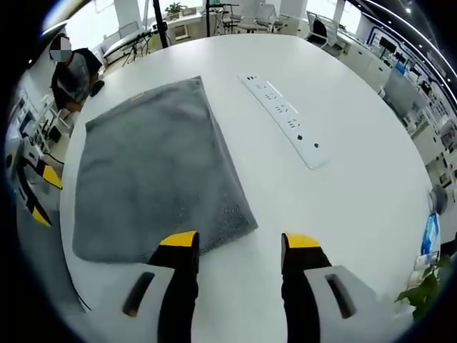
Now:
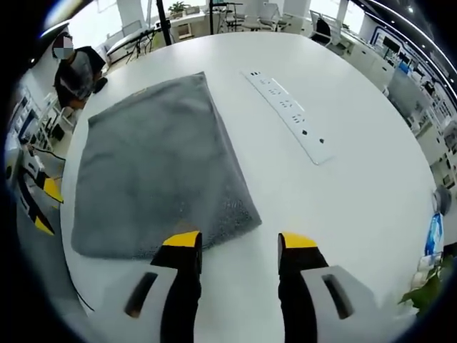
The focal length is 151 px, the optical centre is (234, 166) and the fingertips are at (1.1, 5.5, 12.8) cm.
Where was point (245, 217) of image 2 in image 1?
[241, 222]
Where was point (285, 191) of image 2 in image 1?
[280, 195]
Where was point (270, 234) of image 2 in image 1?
[268, 237]
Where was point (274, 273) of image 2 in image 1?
[276, 273]
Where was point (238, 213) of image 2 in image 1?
[236, 218]
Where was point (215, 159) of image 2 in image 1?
[212, 166]
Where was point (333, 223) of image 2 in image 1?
[329, 225]
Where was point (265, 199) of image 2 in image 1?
[262, 202]
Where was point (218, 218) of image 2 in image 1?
[216, 223]
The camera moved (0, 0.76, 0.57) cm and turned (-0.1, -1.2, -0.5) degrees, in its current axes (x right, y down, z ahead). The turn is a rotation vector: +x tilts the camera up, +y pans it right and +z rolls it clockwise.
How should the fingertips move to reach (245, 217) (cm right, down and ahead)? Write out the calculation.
Match in image 1: (241, 222)
Lens distortion: small
With the camera's turn undone = (241, 222) rotated by (0.1, 1.2, 0.5) degrees = (244, 222)
Disparity in y = 222 - 217 = 5 px, too small to triangulate
Depth by eye ≈ 17.2 cm
Right of the camera ≈ 1.3 cm
Down from the camera ≈ 6.2 cm
From the fingertips = (right, down, depth) - fingertips = (1.3, 6.2, 17.2) - (1.1, 5.5, 12.8) = (0.2, 0.7, 4.4) cm
If I closed now, would that point be between the fingertips? no
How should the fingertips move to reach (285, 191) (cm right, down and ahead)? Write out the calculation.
Match in image 1: (280, 195)
Lens distortion: small
With the camera's turn undone = (280, 195) rotated by (0.1, 1.2, 0.5) degrees = (283, 195)
Disparity in y = 195 - 191 = 4 px, too small to triangulate
Depth by eye ≈ 18.7 cm
Right of the camera ≈ 6.6 cm
Down from the camera ≈ 3.3 cm
From the fingertips = (right, down, depth) - fingertips = (6.6, 3.3, 18.7) - (1.1, 5.5, 12.8) = (5.5, -2.2, 5.9) cm
If I closed now, would that point be between the fingertips? no
